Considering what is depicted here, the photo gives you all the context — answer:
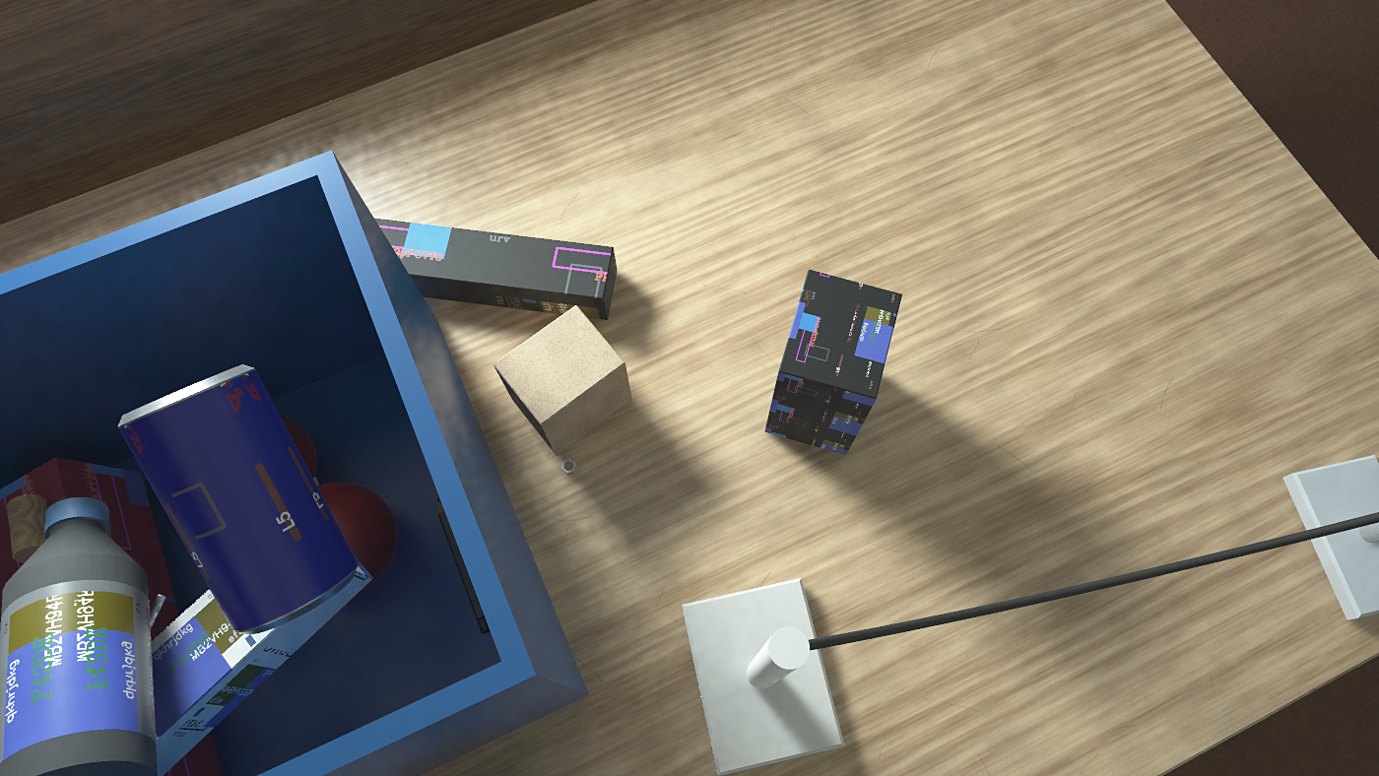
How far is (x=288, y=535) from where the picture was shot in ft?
1.49

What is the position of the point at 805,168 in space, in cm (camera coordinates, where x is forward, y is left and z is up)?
(75.8, -9.4, 17.7)

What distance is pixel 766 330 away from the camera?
70.9cm

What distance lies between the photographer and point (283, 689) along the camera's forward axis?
61.9 centimetres

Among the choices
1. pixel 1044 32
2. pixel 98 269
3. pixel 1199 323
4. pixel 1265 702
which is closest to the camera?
pixel 98 269

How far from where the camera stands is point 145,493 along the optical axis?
0.65m

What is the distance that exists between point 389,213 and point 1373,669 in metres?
1.31

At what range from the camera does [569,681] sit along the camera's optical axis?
0.54 meters

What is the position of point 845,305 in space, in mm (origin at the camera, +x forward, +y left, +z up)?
(582, -97, 51)

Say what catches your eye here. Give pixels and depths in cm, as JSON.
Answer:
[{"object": "box", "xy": [504, 268], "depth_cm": 68.6}, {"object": "cylinder", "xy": [27, 525], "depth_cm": 55.6}]

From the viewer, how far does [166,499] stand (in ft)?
1.46

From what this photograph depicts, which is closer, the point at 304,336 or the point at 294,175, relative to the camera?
the point at 294,175

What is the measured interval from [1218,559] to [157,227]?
23.18 inches

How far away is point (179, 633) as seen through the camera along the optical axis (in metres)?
0.51

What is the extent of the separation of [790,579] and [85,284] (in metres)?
0.46

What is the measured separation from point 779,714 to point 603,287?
317 mm

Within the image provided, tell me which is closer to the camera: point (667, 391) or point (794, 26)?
point (667, 391)

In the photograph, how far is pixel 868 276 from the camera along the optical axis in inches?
28.53
